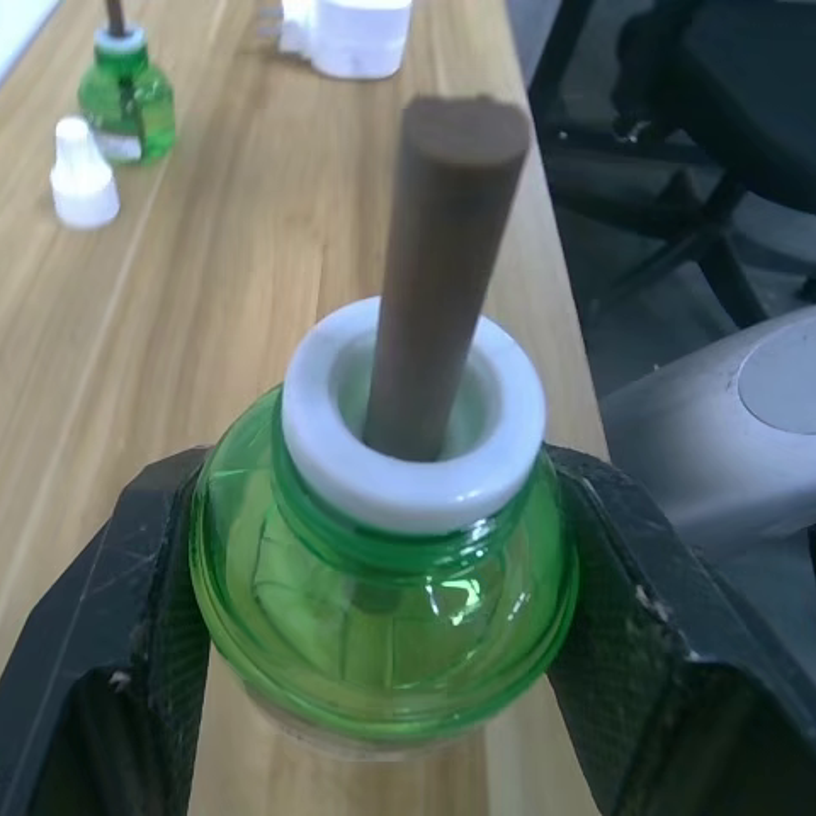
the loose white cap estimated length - 4.0 cm.
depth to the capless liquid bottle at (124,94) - 25.5 cm.
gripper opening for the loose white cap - 2.2 cm.
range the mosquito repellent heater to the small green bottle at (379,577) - 32.5 cm.
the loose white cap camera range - 24.1 cm.
